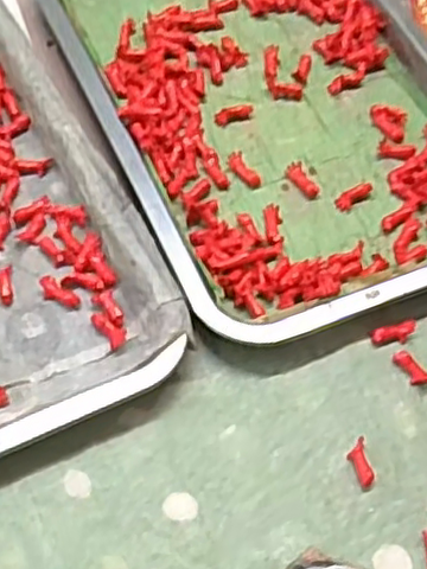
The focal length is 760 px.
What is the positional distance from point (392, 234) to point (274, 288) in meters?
0.080

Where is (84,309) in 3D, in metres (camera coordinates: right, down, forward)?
(-0.067, 0.014, 0.395)

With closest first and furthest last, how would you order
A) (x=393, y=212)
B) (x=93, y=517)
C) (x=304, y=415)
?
(x=93, y=517), (x=304, y=415), (x=393, y=212)

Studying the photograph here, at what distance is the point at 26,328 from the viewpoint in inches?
15.24

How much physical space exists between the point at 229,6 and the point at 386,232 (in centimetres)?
19.3

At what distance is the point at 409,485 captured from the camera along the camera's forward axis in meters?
0.360

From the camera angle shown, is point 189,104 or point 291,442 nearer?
point 291,442

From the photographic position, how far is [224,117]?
1.545 feet

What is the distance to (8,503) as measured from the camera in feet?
1.113

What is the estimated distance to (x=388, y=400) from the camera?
38.4 cm

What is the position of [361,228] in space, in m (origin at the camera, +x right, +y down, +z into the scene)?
(0.082, -0.030, 0.437)

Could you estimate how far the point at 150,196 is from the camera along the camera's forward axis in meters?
0.416

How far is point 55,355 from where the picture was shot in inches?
14.97

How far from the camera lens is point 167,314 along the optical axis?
0.377 meters

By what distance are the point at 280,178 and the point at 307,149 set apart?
0.029 m

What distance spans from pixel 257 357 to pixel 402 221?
0.118 metres

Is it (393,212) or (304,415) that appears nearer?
(304,415)

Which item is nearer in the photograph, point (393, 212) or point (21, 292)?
point (21, 292)

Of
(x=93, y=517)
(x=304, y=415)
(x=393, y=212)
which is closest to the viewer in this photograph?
(x=93, y=517)

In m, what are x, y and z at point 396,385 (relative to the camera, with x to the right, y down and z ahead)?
(0.093, 0.052, 0.388)

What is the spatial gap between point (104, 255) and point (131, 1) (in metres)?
0.200

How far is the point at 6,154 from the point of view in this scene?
43.8 centimetres
